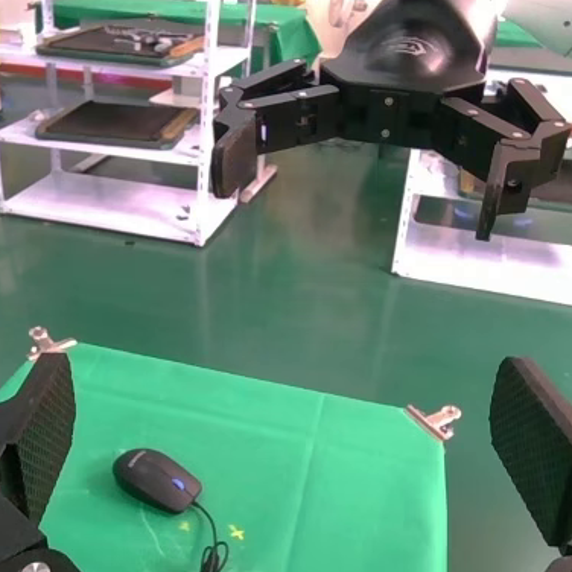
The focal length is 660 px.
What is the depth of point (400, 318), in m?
2.494
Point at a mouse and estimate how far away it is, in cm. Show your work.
Location: (152, 478)
Edges: (116, 459), (195, 499)
Size in the image = sqrt((195 - 116)**2 + (499 - 459)**2) = 89 px
Real size ~ 9.9 cm
Distance = focal length * real size / size in the image = 660 * 9.9 / 89 = 73.4 cm
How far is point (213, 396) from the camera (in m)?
0.899
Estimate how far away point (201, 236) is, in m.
2.874
